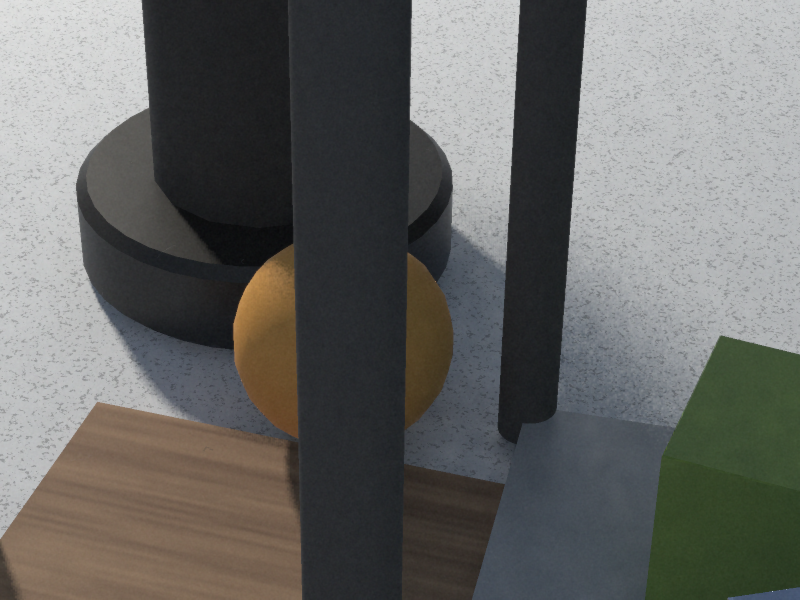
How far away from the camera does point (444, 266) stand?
691 millimetres

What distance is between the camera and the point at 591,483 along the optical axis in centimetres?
58.3

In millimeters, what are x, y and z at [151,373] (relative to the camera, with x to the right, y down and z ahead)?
(-84, 25, 645)

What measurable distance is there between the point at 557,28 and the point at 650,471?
146 mm

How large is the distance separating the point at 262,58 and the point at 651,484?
0.185 meters

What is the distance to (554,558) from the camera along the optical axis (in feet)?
1.821

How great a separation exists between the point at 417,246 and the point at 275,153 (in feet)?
0.198

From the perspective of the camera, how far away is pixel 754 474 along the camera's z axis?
49.5cm

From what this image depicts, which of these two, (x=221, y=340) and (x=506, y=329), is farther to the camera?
(x=221, y=340)

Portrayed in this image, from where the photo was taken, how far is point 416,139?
708 millimetres

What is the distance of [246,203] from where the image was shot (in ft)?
2.139

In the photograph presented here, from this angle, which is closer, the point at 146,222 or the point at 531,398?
the point at 531,398

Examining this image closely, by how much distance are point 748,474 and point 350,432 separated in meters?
0.200

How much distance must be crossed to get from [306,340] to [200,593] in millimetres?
254

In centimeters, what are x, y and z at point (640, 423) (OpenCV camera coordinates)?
(7.7, 3.9, 60.8)

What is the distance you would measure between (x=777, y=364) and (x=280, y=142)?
193mm

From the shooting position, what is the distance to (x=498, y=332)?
2.190ft

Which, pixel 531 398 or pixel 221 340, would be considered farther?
pixel 221 340

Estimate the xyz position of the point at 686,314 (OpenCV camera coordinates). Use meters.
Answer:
(0.102, 0.005, 0.678)

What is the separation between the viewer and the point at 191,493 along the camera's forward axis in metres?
0.591

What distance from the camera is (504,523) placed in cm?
56.7
